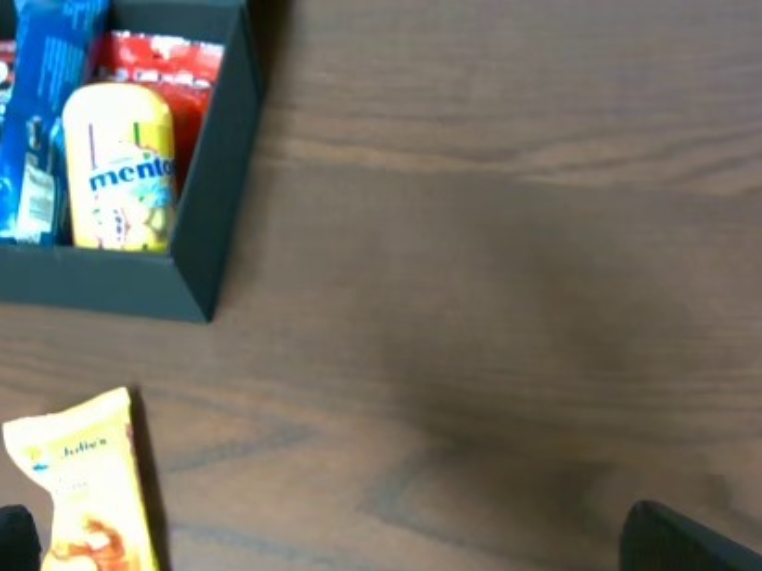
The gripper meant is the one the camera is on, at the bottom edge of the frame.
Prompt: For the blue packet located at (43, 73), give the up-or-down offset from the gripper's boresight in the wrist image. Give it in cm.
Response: Roughly 6.4 centimeters up.

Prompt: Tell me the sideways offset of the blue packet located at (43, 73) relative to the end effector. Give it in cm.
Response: Maybe 15.8 centimeters left.

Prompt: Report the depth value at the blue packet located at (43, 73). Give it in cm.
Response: Its depth is about 33.5 centimeters.

